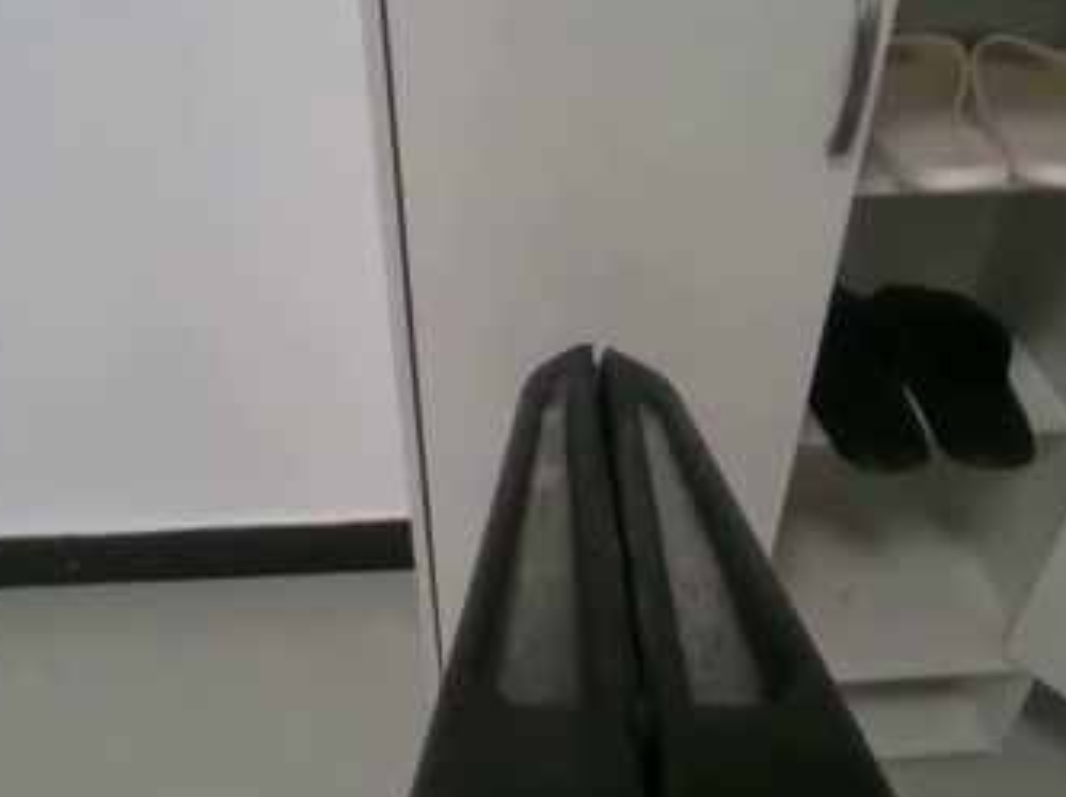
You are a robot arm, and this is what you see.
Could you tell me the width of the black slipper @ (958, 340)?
7.4 centimeters
